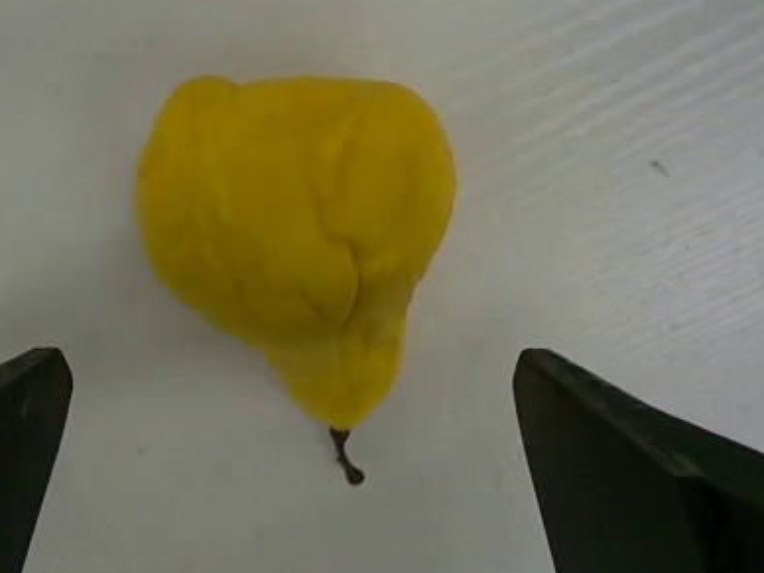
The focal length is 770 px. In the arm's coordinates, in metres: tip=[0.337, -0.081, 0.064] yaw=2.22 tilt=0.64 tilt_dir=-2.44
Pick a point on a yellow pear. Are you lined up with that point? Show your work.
Yellow pear: pixel (298, 235)
Where the gripper would land if lowered vertically: (289, 361)
Gap right in the picture: about 0.003 m
Gap up in the picture: about 0.027 m
Picture right, in the arm's axes = (cos(yaw), sin(yaw)) = (cos(2.22), sin(2.22)) = (-0.605, 0.797)
Picture up, in the arm's axes = (-sin(yaw), cos(yaw)) = (-0.797, -0.605)
Move = gap right * picture right + gap up * picture up = 0.003 * (-0.605, 0.797) + 0.027 * (-0.797, -0.605) = (-0.023, -0.014) m
New position = tip + move = (0.337, -0.081) + (-0.023, -0.014) = (0.314, -0.095) m
Distance to move = sqrt((-0.023)^2 + (-0.014)^2) = 0.027 m
Lined up (within 0.02 m)? 0.027 >= 0.02, so no
